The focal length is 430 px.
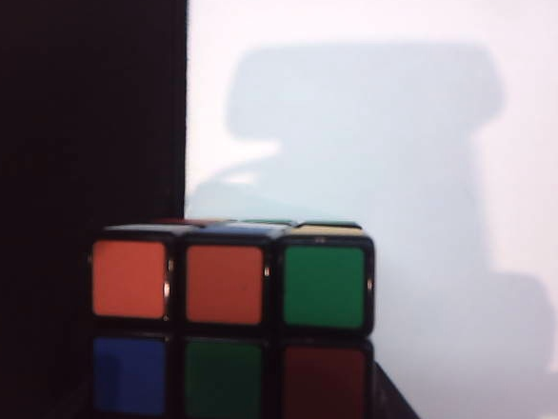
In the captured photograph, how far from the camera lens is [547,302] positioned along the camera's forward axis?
133 millimetres

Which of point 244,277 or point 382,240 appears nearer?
point 244,277

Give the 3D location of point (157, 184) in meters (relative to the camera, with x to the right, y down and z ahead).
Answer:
(-0.040, -0.008, 0.144)

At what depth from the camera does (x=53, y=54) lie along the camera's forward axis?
146 mm

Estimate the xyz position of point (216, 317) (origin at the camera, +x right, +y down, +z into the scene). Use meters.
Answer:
(-0.012, 0.021, 0.085)

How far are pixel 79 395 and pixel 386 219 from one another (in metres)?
0.096

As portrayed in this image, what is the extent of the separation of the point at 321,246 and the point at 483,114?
3.21 inches

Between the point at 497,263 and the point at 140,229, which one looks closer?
the point at 140,229

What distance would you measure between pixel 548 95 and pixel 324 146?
6.8 centimetres

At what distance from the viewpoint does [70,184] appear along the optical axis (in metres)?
0.147

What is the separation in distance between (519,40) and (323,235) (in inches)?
3.78

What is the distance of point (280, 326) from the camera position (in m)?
0.084

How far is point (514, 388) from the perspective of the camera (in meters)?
0.135

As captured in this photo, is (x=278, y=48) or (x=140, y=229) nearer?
(x=140, y=229)

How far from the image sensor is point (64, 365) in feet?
0.492

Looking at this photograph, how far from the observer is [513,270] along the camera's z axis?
13.4 cm

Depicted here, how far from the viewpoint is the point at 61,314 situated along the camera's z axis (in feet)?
0.490

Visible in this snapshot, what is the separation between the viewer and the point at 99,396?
8.9 cm

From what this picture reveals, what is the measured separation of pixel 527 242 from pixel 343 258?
81 mm

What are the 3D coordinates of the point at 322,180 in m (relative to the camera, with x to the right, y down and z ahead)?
(0.014, -0.009, 0.140)

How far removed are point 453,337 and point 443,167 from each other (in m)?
0.054
